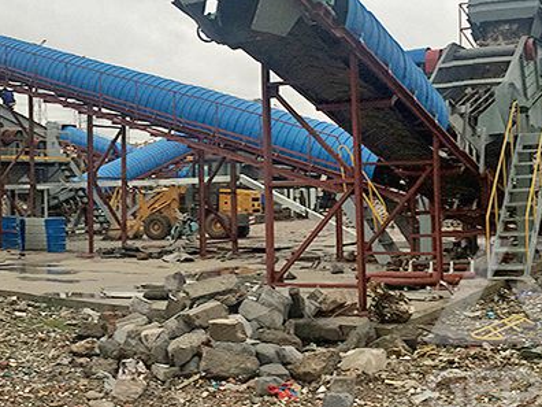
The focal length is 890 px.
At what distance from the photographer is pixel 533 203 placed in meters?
13.8

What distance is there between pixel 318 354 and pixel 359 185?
250cm

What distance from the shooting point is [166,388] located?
7.98 meters

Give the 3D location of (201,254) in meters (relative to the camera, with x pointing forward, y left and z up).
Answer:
(20.29, 1.58, -1.14)

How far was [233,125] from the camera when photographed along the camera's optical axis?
1873 centimetres

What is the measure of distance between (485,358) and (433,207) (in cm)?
442

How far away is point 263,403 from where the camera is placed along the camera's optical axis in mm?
7433

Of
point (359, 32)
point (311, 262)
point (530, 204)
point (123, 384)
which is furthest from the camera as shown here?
point (311, 262)

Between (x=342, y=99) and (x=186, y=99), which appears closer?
(x=342, y=99)

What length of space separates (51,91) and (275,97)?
1209 cm

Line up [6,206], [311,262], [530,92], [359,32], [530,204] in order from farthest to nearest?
1. [6,206]
2. [311,262]
3. [530,92]
4. [530,204]
5. [359,32]

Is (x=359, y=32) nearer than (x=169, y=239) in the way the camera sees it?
Yes

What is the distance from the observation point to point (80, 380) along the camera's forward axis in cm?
834

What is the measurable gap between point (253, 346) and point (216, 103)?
36.9ft

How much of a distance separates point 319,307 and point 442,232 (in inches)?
127

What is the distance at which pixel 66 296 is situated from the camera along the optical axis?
1262cm

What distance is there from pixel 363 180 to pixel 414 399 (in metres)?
4.40

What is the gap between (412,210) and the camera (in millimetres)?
13870

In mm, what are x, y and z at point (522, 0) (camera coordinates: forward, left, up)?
(15984, -4469, 3622)

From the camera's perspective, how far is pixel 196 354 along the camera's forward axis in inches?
329

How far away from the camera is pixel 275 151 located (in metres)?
18.5

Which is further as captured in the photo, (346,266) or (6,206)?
(6,206)

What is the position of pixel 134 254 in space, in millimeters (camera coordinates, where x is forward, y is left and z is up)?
(21219, 3253, -1197)
